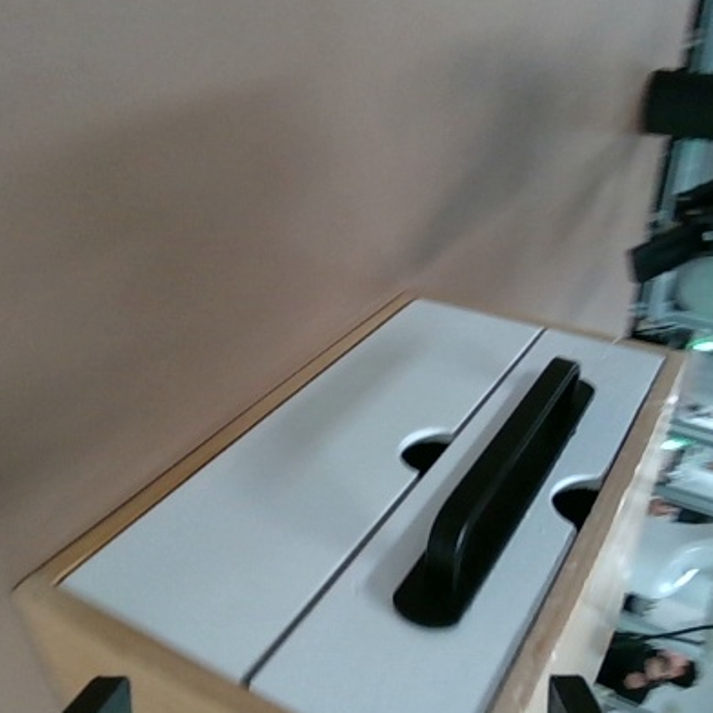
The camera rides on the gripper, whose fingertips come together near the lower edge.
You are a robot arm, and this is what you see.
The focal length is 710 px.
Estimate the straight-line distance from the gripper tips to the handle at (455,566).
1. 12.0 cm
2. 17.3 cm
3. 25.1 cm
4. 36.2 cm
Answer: 1
